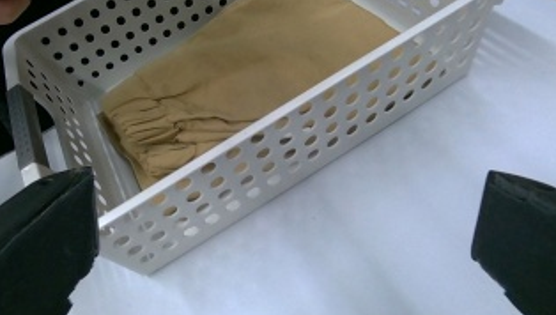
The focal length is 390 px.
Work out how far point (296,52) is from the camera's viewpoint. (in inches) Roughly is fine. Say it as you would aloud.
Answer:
Twelve inches
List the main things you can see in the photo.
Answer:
Perforated basket, tan fabric item, white surface, dark gripper fingers
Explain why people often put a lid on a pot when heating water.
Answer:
A lid traps heat and steam, so the water boils sooner.
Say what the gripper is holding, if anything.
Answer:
Nothing
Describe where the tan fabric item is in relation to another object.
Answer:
Inside the white basket
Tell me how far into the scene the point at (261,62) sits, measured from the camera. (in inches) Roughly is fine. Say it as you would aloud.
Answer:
Twelve inches
